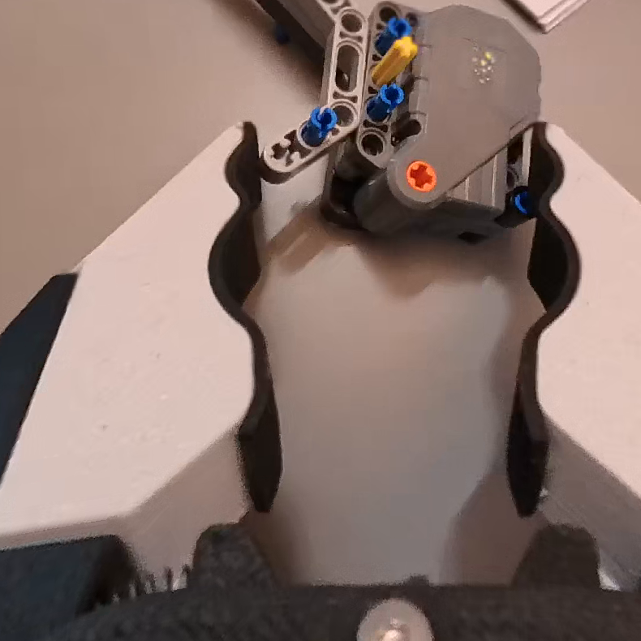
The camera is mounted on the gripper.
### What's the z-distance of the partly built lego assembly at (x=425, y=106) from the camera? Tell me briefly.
Depth: 13.1 cm.

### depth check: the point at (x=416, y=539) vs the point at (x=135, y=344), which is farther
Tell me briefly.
The point at (x=416, y=539), I'd say.

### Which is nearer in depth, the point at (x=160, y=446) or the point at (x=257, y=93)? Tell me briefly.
Looks like the point at (x=160, y=446).

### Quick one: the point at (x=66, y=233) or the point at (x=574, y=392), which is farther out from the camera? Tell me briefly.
My answer is the point at (x=66, y=233).

